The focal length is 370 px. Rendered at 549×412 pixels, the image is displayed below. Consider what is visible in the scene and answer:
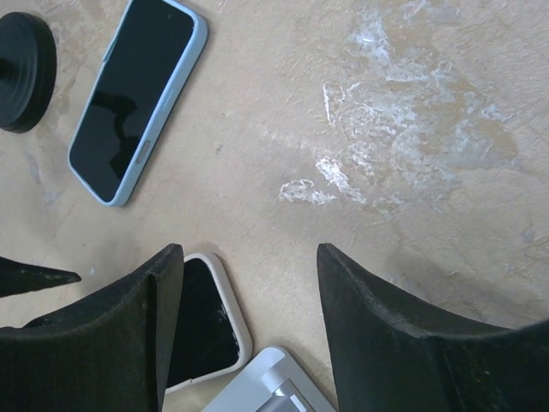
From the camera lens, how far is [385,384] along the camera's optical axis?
7.4 cm

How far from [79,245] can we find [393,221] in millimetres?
255

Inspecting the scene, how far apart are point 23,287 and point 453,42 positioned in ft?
0.96

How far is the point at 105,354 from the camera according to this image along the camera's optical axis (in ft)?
0.22

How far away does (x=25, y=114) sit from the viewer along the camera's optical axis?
1.072 ft

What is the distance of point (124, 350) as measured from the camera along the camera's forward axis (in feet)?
0.26

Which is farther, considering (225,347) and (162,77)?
(162,77)

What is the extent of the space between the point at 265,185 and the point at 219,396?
0.14 meters

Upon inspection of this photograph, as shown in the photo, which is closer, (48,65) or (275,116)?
(275,116)

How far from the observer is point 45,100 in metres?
0.33

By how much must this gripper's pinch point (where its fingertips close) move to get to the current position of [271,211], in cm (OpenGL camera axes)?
(0.8, 1.4, -7.3)

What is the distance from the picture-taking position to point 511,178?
0.17 m

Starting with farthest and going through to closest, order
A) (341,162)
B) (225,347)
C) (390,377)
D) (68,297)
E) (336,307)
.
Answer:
(68,297)
(225,347)
(341,162)
(336,307)
(390,377)

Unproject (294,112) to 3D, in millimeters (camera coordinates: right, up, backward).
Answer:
(11, 53, -216)

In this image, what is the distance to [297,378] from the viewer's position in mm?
199

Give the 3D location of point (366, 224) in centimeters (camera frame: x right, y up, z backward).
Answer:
(4.7, -1.0, -19.6)

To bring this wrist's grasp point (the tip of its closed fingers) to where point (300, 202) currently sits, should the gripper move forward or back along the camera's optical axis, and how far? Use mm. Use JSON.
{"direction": "forward", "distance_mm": 65}

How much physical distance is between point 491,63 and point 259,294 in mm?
167

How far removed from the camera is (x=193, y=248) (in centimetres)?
24.9

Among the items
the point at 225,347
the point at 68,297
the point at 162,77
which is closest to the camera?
the point at 225,347

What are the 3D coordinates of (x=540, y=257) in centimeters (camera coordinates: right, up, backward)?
(11.3, -2.2, -16.2)

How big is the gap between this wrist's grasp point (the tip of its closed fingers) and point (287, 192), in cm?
7.5

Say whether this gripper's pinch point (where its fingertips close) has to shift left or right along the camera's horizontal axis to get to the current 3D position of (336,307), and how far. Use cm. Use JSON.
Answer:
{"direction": "right", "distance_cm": 2.9}

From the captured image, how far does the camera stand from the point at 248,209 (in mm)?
230

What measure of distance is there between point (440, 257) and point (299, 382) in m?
0.10

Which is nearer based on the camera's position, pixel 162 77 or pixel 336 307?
pixel 336 307

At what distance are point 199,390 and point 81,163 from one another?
0.19m
